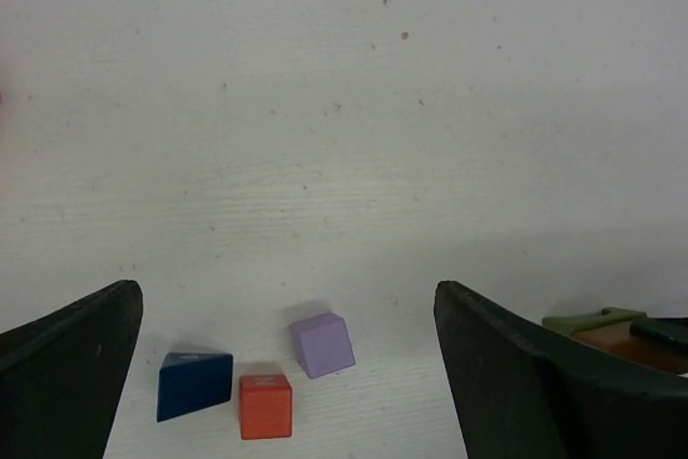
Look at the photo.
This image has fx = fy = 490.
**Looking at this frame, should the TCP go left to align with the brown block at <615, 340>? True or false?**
False.

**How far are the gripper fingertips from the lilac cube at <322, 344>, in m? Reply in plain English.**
From the end effector fingertips to the lilac cube at <322, 344> it is 0.149 m.

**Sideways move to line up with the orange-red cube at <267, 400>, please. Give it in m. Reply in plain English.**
The lateral offset of the orange-red cube at <267, 400> from the gripper fingertips is 0.016 m to the left.

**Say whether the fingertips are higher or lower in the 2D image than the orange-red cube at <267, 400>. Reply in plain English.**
The fingertips are higher in the 2D image.

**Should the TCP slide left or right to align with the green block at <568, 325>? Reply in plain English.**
Measured against the claw, the green block at <568, 325> lies right.

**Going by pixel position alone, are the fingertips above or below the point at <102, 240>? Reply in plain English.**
The fingertips appear below the point at <102, 240> in the shot.

